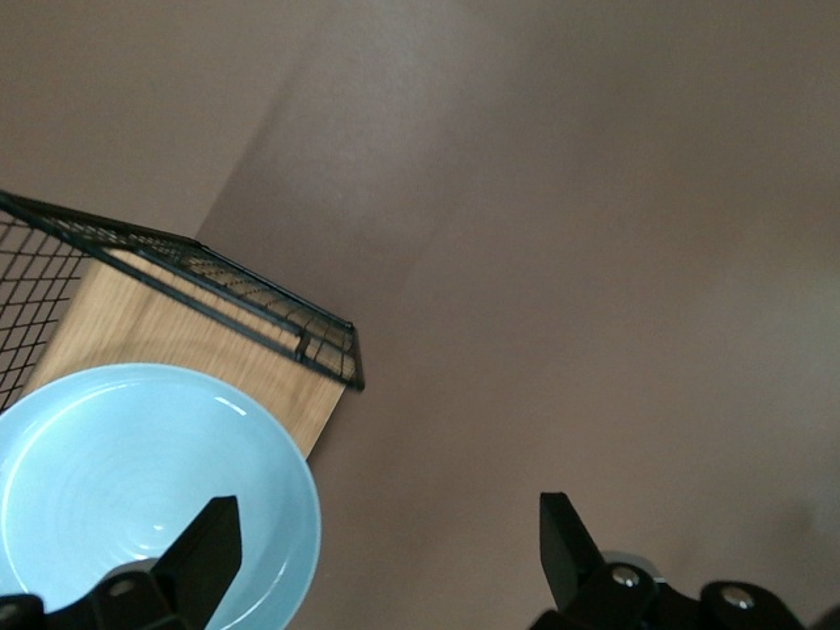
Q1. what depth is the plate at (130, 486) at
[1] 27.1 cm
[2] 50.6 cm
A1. [1] 27.1 cm

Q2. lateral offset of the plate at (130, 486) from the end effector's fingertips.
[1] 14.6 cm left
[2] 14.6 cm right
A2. [1] 14.6 cm left

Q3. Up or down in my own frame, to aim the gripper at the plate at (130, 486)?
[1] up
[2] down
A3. [2] down

